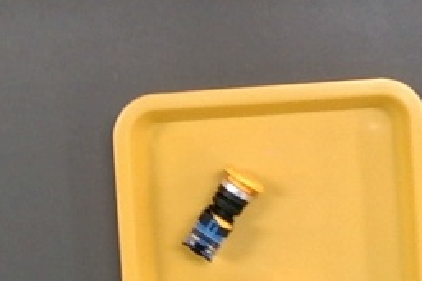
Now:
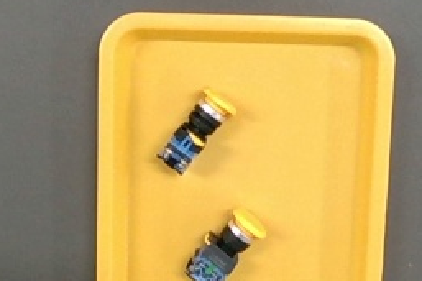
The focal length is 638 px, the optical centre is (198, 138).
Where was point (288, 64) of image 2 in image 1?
[313, 133]
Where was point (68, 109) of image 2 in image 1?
[86, 201]
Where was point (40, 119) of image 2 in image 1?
[59, 214]
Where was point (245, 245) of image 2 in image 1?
out of view
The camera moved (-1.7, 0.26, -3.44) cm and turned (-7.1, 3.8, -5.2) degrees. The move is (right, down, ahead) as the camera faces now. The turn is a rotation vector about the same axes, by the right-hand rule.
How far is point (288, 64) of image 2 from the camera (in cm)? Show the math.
In image 1: (313, 133)
Lens distortion: small
Without the rotation = (313, 133) rotated by (7.1, -3.8, 5.2) degrees = (274, 63)
Disparity in x = 274 − 288 = -14 px
Pixels from centre = 274 − 198 = 76 px
Depth = (focal length × move right − pixels from centre × move ahead) ÷ disparity = (638 × (-1.7) − 76 × (-3.44)) ÷ (-14) = (-1084.6 − (-261.44)) ÷ (-14) = -823.16 ÷ (-14) = 58.8 cm
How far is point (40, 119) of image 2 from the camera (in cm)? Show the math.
In image 1: (59, 214)
Lens distortion: small
Without the rotation = (59, 214) rotated by (7.1, -3.8, 5.2) degrees = (12, 120)
Disparity in x = 12 − 40 = -28 px
Pixels from centre = 12 − 198 = -186 px
Depth = (focal length × move right − pixels from centre × move ahead) ÷ disparity = (638 × (-1.7) − (-186) × (-3.44)) ÷ (-28) = (-1084.6 − 639.84) ÷ (-28) = -1724.44 ÷ (-28) = 61.6 cm
